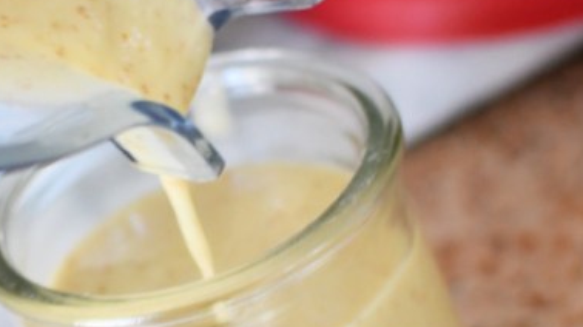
the depth at the glass jar rim @ (229, 281)?
Answer:
roughly 403mm
the depth at point (116, 321)?
Answer:
roughly 407mm
the depth at point (437, 205)?
Answer:
roughly 543mm
